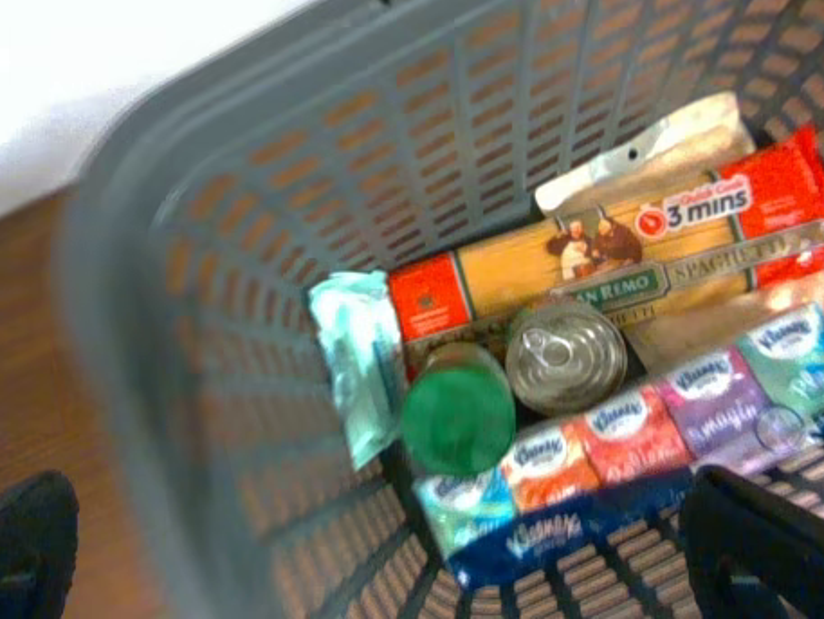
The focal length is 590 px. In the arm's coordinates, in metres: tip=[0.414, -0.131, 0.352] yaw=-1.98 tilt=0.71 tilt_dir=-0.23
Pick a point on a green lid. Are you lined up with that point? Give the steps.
Green lid: at (458, 417)
Where the gripper would land if lowered vertically: (459, 457)
Gap right in the image ~ 0.000 m
Gap up in the image ~ 0.022 m
Image right, in the arm's axes = (cos(yaw), sin(yaw)) = (cos(-1.98), sin(-1.98)) = (-0.398, -0.917)
Image up, in the arm's axes = (-sin(yaw), cos(yaw)) = (0.917, -0.398)
Move = gap right * image right + gap up * image up = 0.000 * (-0.398, -0.917) + 0.022 * (0.917, -0.398) = (0.020, -0.009) m
Goal = tip + move = (0.414, -0.131) + (0.020, -0.009) = (0.434, -0.140) m
Distance to move = sqrt(0.020**2 + (-0.009)**2) = 0.022 m
Lined up (within 0.02 m)? 0.022 >= 0.02, so no
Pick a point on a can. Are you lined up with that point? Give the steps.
Can: at (567, 360)
Where the gripper would land if lowered vertically: (459, 457)
Gap right in the image ~ 0.068 m
Gap up in the image ~ 0.060 m
Image right, in the arm's axes = (cos(yaw), sin(yaw)) = (cos(-1.98), sin(-1.98)) = (-0.398, -0.917)
Image up, in the arm's axes = (-sin(yaw), cos(yaw)) = (0.917, -0.398)
Move = gap right * image right + gap up * image up = 0.068 * (-0.398, -0.917) + 0.060 * (0.917, -0.398) = (0.028, -0.086) m
Goal = tip + move = (0.414, -0.131) + (0.028, -0.086) = (0.442, -0.217) m
Distance to move = sqrt(0.028**2 + (-0.086)**2) = 0.090 m
Lined up (within 0.02 m)? 0.090 >= 0.02, so no
